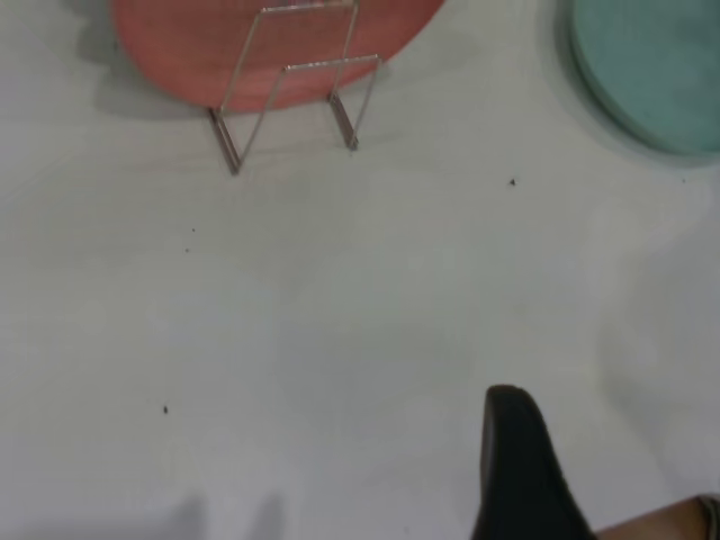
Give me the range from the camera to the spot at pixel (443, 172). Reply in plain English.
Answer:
19.2 inches, roughly.
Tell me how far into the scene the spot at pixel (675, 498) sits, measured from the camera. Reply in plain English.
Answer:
Depth: 18.0 inches.
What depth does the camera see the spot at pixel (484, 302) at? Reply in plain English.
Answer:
It's roughly 18.3 inches from the lens.
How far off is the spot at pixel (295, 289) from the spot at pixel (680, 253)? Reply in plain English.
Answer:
Just about 11.8 inches.
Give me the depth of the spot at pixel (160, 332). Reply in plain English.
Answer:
About 15.6 inches from the camera.
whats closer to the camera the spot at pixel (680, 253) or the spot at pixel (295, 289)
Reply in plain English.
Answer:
Pretty sure it's the spot at pixel (295, 289).
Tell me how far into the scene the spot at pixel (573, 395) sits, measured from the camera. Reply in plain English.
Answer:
The camera is 18.1 inches from the spot at pixel (573, 395).
